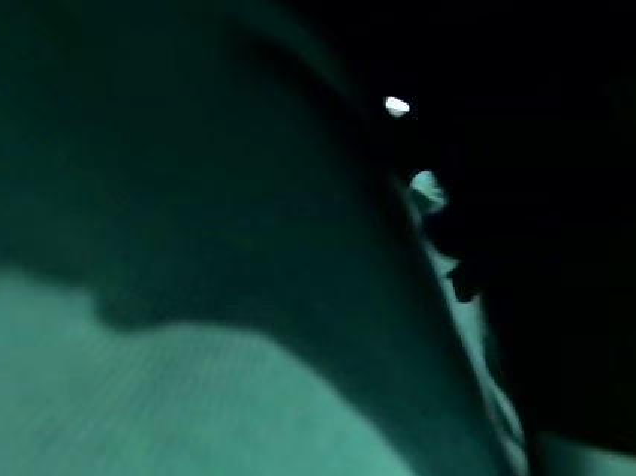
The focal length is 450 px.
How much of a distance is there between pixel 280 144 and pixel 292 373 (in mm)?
40

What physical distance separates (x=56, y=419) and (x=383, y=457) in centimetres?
4.6

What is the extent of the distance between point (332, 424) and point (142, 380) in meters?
0.028

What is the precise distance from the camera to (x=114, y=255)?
0.062 metres

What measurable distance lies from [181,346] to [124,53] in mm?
55

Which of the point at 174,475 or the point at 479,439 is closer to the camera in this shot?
the point at 174,475

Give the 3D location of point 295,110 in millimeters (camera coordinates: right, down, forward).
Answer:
(-4, -22, 81)

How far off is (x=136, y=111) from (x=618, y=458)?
0.311 ft

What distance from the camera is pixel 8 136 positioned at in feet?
0.199

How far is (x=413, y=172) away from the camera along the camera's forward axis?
0.101m

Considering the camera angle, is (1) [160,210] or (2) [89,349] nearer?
(2) [89,349]

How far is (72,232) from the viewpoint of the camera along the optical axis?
64 mm

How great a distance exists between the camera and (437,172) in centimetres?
7.9

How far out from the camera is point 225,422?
55mm

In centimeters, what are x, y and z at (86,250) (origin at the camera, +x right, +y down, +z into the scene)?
(-3.3, 0.2, 6.2)

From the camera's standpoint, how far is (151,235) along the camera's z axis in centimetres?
6.5

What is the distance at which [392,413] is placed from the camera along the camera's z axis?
70mm

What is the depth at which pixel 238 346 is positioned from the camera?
62 mm

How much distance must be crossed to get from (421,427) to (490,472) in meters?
0.016

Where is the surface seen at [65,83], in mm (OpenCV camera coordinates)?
(-42, -25, 74)

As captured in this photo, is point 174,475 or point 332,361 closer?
point 174,475
